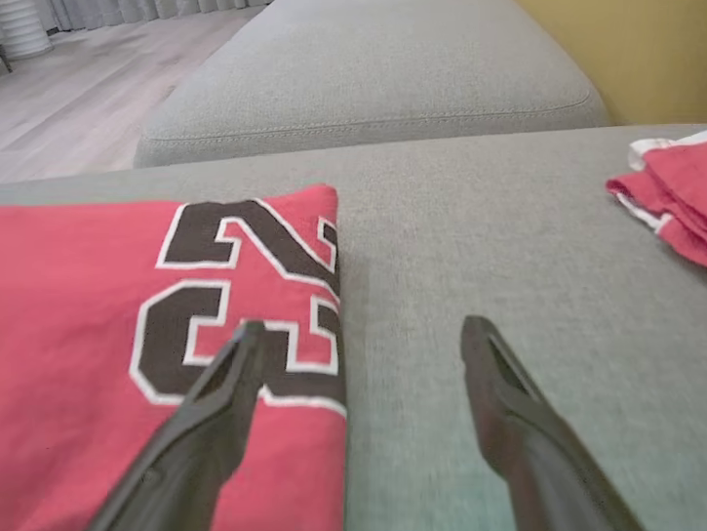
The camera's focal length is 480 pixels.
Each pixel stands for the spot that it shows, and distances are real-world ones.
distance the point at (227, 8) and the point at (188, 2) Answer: Around 0.27 m, point to point.
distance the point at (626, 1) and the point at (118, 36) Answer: Around 3.25 m, point to point.
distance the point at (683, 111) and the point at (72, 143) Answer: Around 1.65 m, point to point.
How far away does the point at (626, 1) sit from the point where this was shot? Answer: The camera is 0.55 m from the point at (626, 1).
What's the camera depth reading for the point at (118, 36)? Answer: I'd say 3.04 m.
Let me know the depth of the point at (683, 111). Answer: Maybe 0.48 m.
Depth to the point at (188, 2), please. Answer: Its depth is about 3.34 m.
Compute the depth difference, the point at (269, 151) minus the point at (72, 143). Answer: Roughly -1.03 m.
